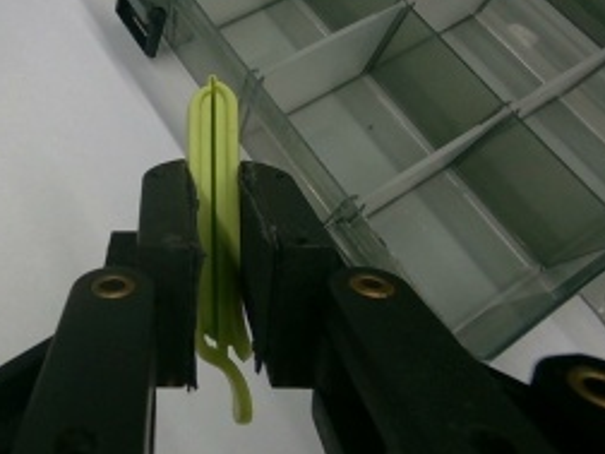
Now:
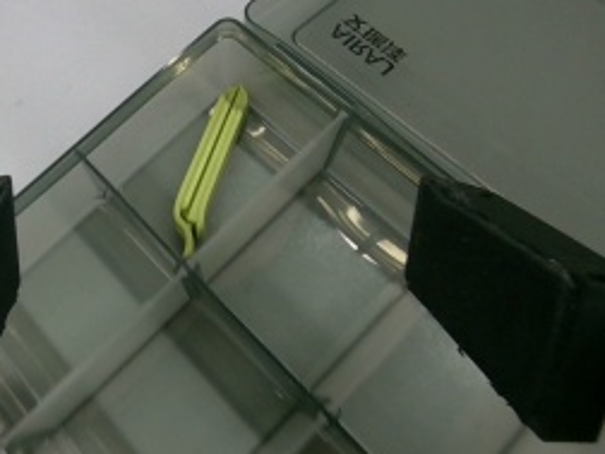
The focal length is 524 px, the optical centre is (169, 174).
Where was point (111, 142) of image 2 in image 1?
out of view
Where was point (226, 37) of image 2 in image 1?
out of view
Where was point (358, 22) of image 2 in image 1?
out of view
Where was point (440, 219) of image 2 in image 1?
on the gripper
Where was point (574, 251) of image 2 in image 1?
on the gripper
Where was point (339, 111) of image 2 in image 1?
out of view
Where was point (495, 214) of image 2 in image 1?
on the gripper
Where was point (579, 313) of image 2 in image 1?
on the gripper
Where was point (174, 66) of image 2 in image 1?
out of view
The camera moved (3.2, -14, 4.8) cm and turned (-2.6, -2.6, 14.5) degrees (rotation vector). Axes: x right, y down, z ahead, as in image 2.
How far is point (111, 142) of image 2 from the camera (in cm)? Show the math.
Match in image 1: out of view, so can't triangulate
Estimated depth ≈ 16.5 cm
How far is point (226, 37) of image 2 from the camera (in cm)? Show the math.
Match in image 1: out of view, so can't triangulate
Estimated depth ≈ 16.6 cm
